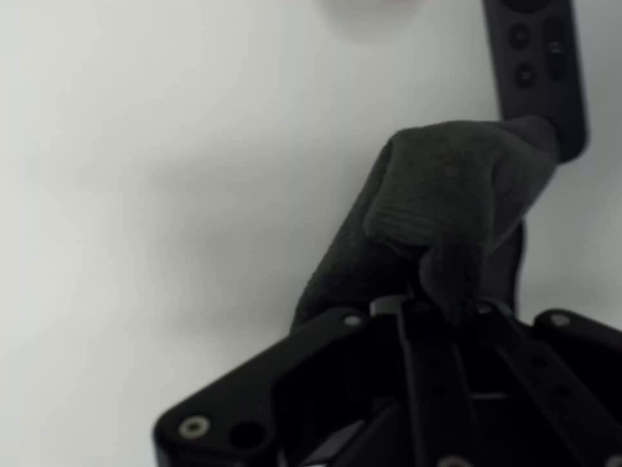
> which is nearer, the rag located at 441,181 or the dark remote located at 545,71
the rag
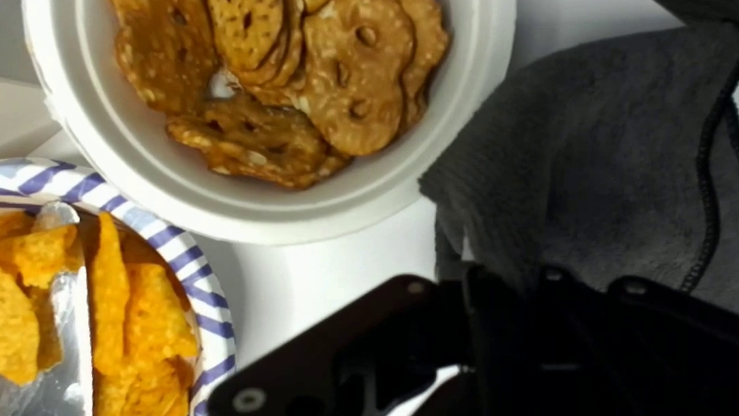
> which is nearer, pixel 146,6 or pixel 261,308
pixel 146,6
